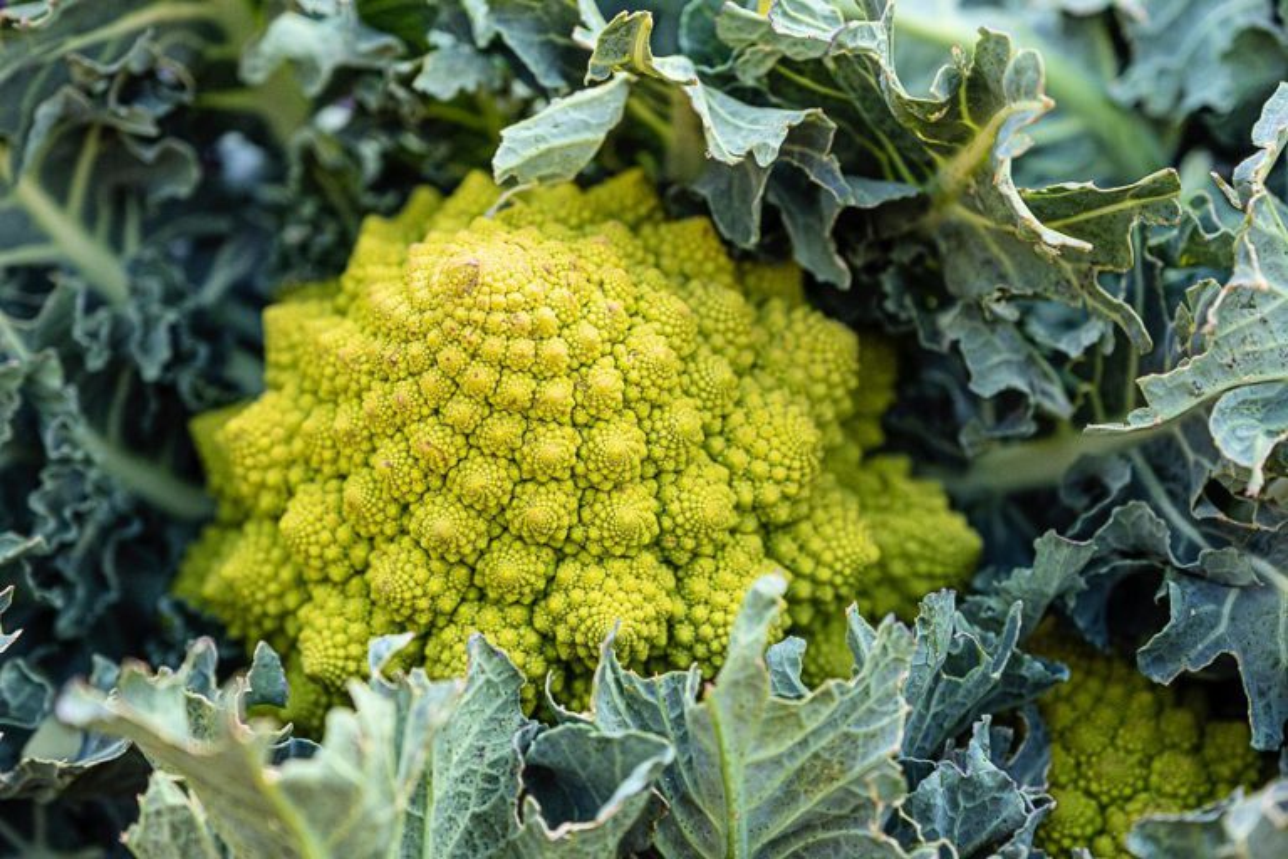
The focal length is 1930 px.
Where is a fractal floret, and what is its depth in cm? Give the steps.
Pixel: (554, 448)
Opposite edges: (205, 455), (936, 489)
Apparent size = √((936 - 205)² + (489 - 455)²) = 732 px
Real size ≈ 15.0 cm
Depth = focal length · real size / apparent size = 1930 · 15.0 / 732 = 39.5 cm
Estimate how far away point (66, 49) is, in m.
0.431
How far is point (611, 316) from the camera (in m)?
0.390
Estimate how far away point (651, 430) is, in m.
0.393
